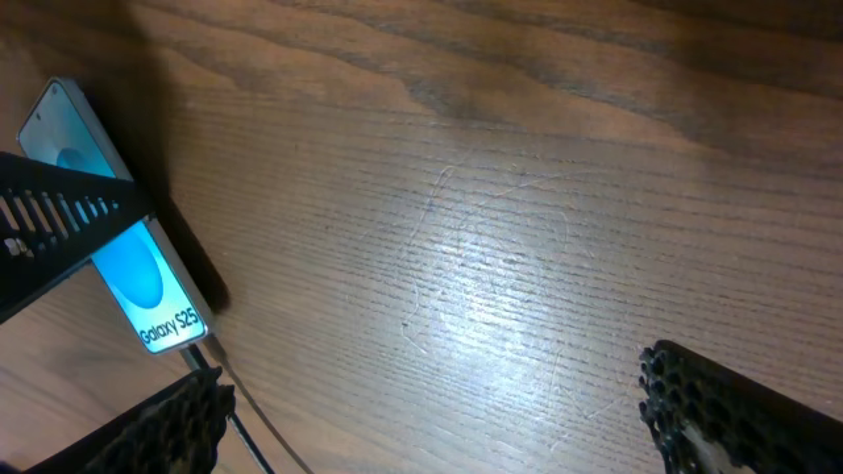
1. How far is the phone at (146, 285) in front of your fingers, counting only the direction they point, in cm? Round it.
12 cm or so.
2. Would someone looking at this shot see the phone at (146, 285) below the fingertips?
No.
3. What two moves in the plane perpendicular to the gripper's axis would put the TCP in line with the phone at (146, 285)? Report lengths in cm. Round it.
You'd move 15 cm left and 5 cm down.
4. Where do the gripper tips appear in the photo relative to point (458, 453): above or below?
In the photo, the gripper tips are above point (458, 453).
